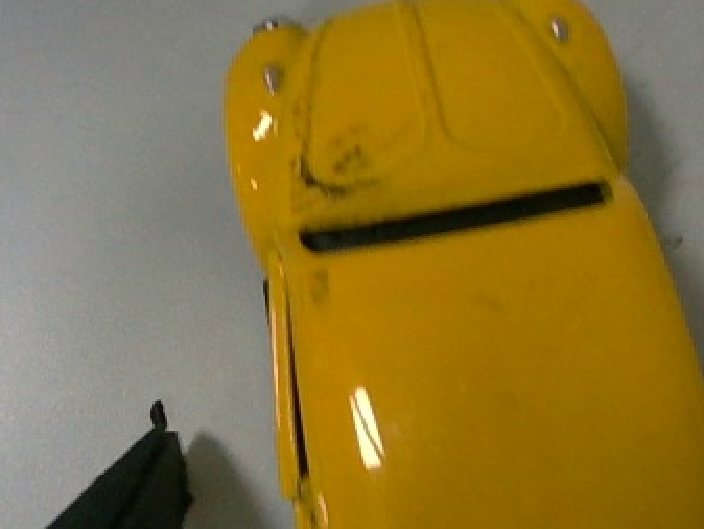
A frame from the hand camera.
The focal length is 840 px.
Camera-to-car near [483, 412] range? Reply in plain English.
Along the camera's viewing axis, the car near [483, 412] is 7.9 cm out.
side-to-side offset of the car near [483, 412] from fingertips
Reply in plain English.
The arm's lateral step to align the jaws with the car near [483, 412] is 0.2 cm to the right.
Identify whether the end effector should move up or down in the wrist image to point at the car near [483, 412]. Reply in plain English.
To point straight at the car near [483, 412], the robot's hand shifts in its camera picture up.
